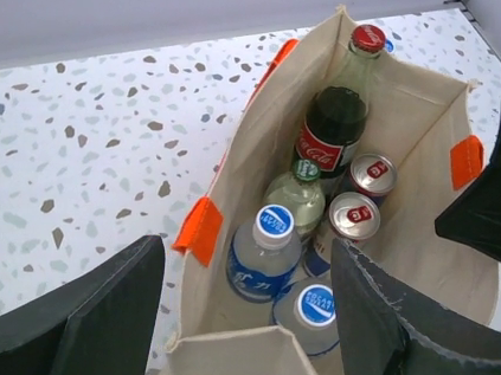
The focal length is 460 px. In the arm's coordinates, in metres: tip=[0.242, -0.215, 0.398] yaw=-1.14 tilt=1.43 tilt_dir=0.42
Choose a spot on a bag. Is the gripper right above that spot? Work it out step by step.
Bag: pixel (238, 369)
Going straight down, the gripper lands at: (223, 356)
Gap right in the picture ≈ 0.012 m
Gap up in the picture ≈ 0.001 m
Picture right, in the arm's axes = (cos(yaw), sin(yaw)) = (cos(-1.14), sin(-1.14)) = (0.418, -0.909)
Picture up, in the arm's axes = (-sin(yaw), cos(yaw)) = (0.909, 0.418)
Move = gap right × picture right + gap up × picture up = 0.012 × (0.418, -0.909) + 0.001 × (0.909, 0.418) = (0.006, -0.010) m
New position = tip + move = (0.242, -0.215) + (0.006, -0.010) = (0.248, -0.225) m
Length of the move = √(0.006² + (-0.010)²) = 0.012 m
Lined up (within 0.02 m)? 0.012 < 0.02, so yes
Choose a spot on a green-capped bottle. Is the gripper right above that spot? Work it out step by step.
Green-capped bottle: pixel (294, 191)
Going straight down, the gripper lands at: (223, 356)
Gap right in the picture ≈ 0.062 m
Gap up in the picture ≈ 0.171 m
Picture right, in the arm's axes = (cos(yaw), sin(yaw)) = (cos(-1.14), sin(-1.14)) = (0.418, -0.909)
Picture up, in the arm's axes = (-sin(yaw), cos(yaw)) = (0.909, 0.418)
Move = gap right × picture right + gap up × picture up = 0.062 × (0.418, -0.909) + 0.171 × (0.909, 0.418) = (0.181, 0.015) m
New position = tip + move = (0.242, -0.215) + (0.181, 0.015) = (0.423, -0.200) m
Length of the move = √(0.181² + 0.015²) = 0.182 m
Lined up (within 0.02 m)? 0.182 ≥ 0.02, so no
